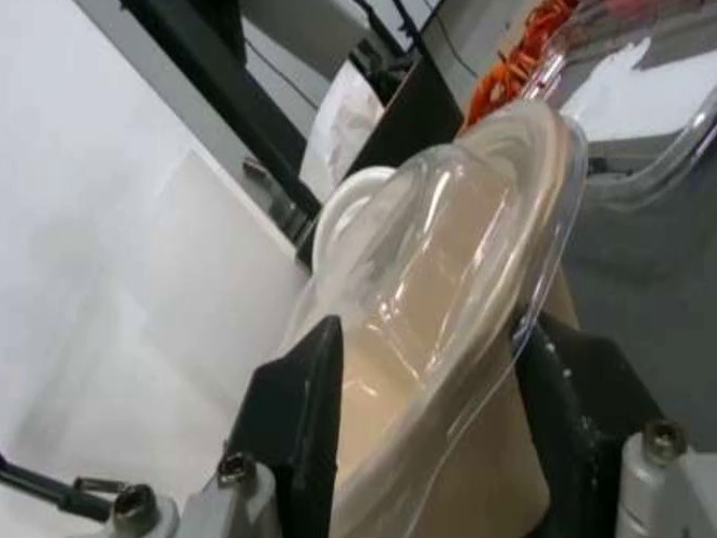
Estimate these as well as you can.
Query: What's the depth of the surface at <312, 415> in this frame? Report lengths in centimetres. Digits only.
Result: 9.1
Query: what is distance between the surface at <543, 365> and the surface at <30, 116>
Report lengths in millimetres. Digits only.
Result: 701
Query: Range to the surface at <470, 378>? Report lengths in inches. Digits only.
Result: 4.1
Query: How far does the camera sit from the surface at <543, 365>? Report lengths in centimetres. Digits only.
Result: 9.7
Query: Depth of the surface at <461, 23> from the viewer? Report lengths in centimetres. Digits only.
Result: 271.6
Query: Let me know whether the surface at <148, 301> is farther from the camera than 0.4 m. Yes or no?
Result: Yes.
